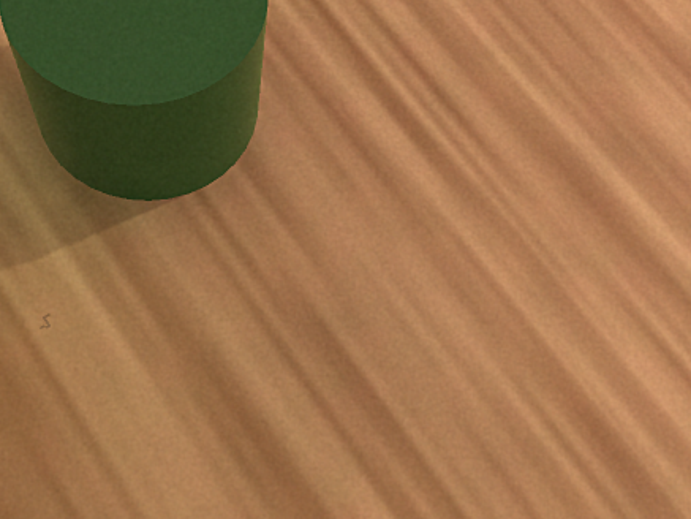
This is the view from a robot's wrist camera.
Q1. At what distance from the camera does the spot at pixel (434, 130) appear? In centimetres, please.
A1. 15.1 centimetres

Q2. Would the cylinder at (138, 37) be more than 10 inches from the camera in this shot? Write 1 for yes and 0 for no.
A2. 0

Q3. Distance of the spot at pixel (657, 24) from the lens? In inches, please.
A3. 6.5 inches

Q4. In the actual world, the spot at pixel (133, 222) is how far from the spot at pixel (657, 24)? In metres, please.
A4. 0.100 metres

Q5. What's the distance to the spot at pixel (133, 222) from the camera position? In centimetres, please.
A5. 13.8 centimetres

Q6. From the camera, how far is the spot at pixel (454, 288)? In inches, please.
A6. 5.6 inches

